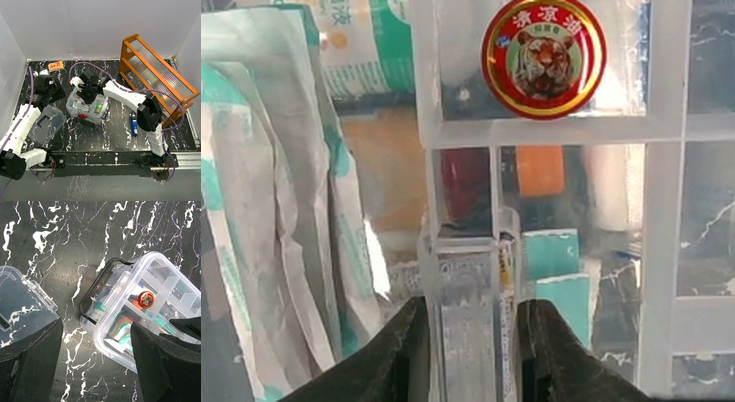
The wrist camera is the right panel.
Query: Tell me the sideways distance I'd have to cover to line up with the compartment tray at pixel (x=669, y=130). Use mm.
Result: 41 mm right
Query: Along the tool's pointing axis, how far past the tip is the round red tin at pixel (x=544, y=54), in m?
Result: 0.027 m
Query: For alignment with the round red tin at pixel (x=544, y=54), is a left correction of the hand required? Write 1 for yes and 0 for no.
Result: 0
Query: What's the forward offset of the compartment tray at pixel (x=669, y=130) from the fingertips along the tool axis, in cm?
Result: 1.7 cm
